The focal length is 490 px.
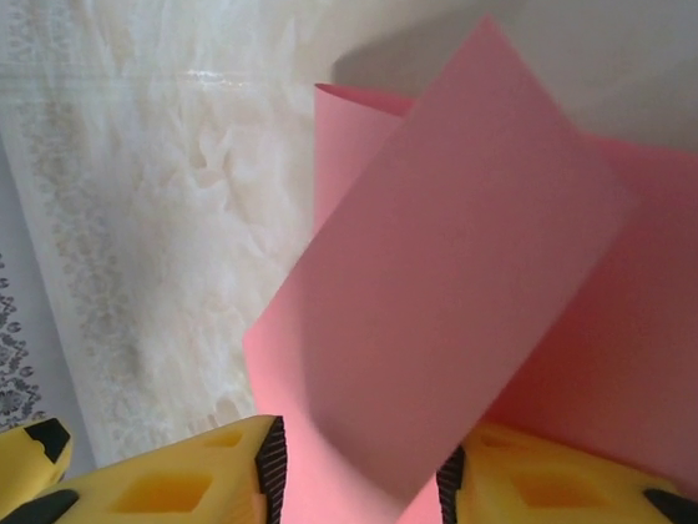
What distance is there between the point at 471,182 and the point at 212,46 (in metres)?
0.105

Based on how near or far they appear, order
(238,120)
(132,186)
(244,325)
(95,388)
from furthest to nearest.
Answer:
(95,388), (132,186), (244,325), (238,120)

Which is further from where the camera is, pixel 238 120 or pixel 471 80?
pixel 238 120

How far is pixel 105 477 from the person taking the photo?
6.9 centimetres

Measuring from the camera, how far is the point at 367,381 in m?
0.086

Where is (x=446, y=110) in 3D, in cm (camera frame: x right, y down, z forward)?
(1.4, -2.2, 7.1)

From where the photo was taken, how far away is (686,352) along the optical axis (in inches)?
2.40

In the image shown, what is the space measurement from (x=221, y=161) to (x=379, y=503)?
0.108 m

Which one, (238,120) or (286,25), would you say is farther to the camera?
(238,120)

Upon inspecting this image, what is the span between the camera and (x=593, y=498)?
63 mm

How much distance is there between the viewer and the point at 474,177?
0.068 metres

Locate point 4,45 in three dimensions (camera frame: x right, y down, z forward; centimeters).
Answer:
(-31.5, -19.7, 44.6)

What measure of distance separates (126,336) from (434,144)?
0.294 meters

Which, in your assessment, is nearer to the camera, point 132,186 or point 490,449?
point 490,449

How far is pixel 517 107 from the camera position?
0.066 meters

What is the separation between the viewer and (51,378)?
2.099 ft

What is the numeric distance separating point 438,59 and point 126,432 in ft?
1.316

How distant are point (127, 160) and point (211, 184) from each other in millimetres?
90

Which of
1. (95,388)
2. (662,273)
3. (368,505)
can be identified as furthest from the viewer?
(95,388)

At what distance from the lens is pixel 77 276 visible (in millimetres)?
406

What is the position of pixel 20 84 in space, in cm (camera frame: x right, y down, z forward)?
(-28.2, -15.3, 42.0)

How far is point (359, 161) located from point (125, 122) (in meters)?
0.163

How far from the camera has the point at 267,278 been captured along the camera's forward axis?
146mm
